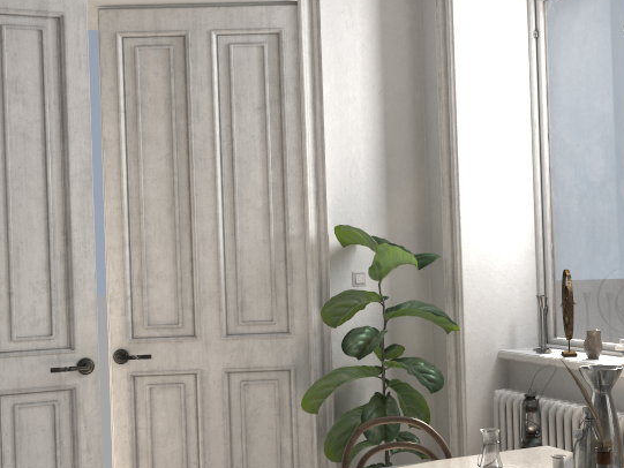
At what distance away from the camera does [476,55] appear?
536cm

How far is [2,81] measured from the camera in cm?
492

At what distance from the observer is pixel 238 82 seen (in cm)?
545

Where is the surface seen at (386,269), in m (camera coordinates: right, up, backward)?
(0.37, -0.18, -5.07)

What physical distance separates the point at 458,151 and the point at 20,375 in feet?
7.94

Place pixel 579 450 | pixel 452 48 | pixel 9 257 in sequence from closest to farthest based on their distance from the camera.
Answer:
1. pixel 579 450
2. pixel 9 257
3. pixel 452 48

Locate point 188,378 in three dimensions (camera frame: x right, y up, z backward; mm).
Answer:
(-644, -761, -5429)

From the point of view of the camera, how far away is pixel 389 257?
5019 mm

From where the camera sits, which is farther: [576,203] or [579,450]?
[576,203]

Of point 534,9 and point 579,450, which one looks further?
point 534,9

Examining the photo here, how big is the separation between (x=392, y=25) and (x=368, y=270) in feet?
4.63

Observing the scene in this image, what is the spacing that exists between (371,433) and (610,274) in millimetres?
1401

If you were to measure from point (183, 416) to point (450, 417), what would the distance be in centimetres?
140

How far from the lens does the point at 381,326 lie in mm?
5519

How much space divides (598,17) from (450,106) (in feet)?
2.88

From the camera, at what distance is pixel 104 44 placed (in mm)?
5460

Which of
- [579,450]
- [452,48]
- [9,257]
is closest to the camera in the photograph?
[579,450]

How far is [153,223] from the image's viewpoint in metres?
5.45

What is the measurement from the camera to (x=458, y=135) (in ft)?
17.4

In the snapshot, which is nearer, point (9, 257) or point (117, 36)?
point (9, 257)

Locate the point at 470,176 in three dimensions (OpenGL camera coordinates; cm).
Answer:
(83, 30, -533)

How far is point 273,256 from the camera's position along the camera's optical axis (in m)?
5.41

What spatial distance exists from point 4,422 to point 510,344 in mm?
2550
